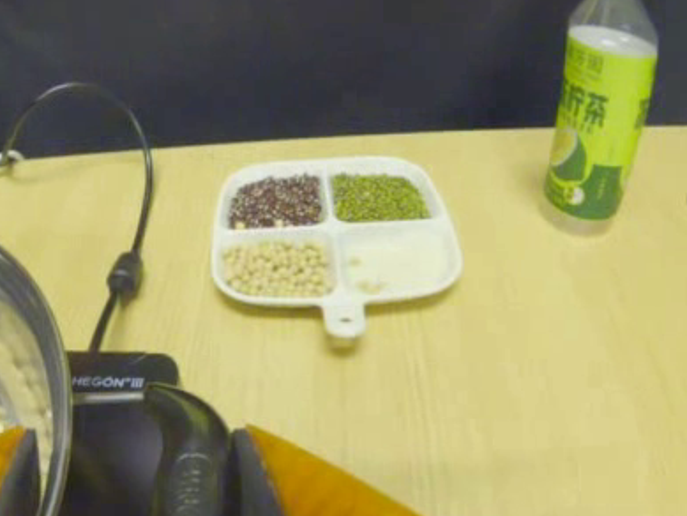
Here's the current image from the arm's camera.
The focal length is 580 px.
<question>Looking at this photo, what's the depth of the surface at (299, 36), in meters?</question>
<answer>Approximately 0.552 meters.</answer>
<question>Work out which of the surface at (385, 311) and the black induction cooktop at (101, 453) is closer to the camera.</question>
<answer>The black induction cooktop at (101, 453), it seems.</answer>
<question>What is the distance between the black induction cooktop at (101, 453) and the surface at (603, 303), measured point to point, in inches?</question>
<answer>About 12.1 inches.</answer>
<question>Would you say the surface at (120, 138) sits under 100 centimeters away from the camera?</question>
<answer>yep</answer>
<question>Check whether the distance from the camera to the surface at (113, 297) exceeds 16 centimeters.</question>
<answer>yep</answer>
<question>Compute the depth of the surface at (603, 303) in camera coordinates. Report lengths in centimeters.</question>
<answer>34.6 centimeters from the camera.</answer>
